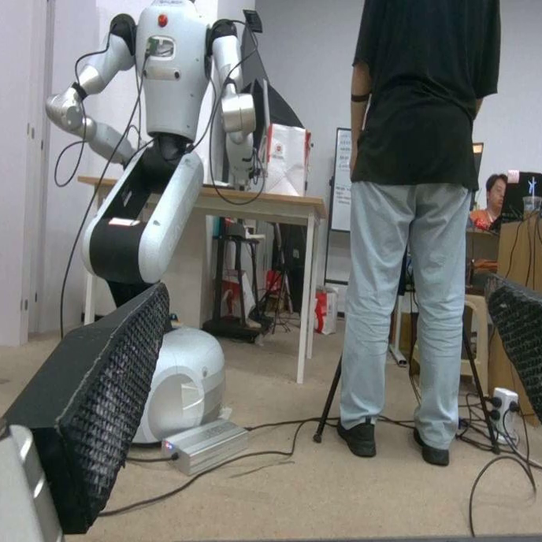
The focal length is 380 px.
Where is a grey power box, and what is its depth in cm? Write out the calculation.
Position in the image: (206, 446)
Opposite edges: (174, 458), (248, 432)
Apparent size = sqrt((248 - 174)^2 + (458 - 432)^2) = 78 px
True size ≈ 21.9 cm
Depth = focal length * true size / apparent size = 380 * 21.9 / 78 = 106.7 cm
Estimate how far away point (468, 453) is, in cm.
128.3
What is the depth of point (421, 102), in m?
1.11
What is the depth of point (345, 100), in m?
3.95
